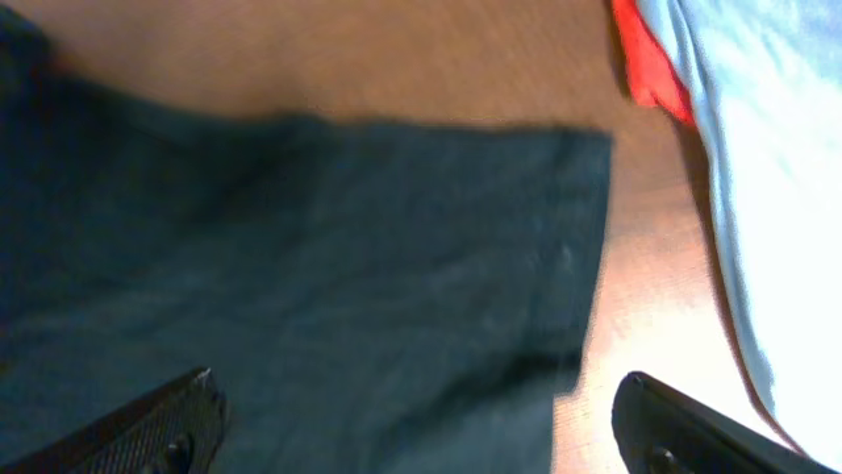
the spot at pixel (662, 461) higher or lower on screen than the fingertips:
Lower.
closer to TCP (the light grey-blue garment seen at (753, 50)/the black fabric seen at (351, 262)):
The black fabric.
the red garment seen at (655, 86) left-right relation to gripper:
Right.
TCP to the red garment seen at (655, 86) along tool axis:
7.0 inches.
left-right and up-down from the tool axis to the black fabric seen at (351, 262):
Left: 1.6 inches, down: 2.0 inches.
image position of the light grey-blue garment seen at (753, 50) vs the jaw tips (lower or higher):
Higher.
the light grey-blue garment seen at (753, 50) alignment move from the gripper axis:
Right: 6.9 inches, up: 2.6 inches.
